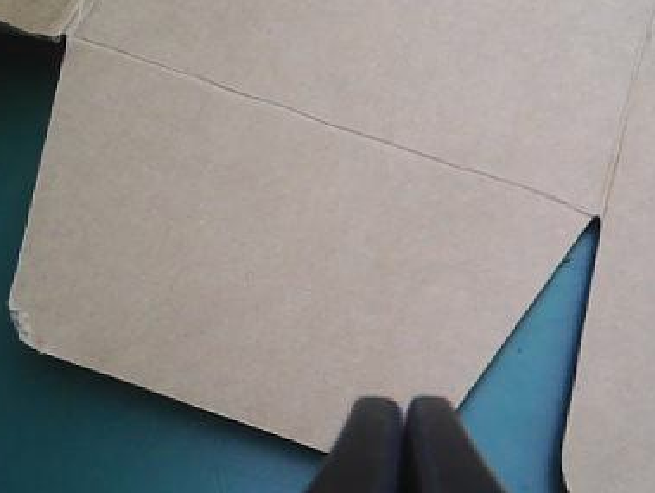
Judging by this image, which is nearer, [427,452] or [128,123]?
[427,452]

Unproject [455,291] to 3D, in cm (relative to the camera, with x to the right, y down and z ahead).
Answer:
(3.8, 1.3, 25.2)

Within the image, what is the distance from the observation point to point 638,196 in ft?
0.861

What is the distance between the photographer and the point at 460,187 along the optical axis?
10.46 inches

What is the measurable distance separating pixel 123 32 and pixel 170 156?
53 millimetres

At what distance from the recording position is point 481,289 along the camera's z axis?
25.2cm

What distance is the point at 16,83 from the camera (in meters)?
0.293

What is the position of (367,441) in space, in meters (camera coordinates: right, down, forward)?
(0.005, 0.023, 0.102)

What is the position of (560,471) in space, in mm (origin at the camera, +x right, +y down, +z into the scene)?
(64, 62, 232)

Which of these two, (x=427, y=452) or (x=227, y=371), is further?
(x=227, y=371)

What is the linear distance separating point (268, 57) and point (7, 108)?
86 millimetres

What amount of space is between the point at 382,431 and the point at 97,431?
15.8cm

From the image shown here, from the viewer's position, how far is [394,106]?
0.280 meters

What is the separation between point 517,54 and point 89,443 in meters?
0.182

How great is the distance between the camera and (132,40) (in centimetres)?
29.6

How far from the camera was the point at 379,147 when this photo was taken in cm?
27.3

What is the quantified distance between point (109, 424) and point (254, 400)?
4.0 centimetres

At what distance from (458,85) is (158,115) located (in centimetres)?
9.9

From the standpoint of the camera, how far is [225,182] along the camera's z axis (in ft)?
0.890

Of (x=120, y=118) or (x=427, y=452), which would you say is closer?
(x=427, y=452)

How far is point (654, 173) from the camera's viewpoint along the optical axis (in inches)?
10.46
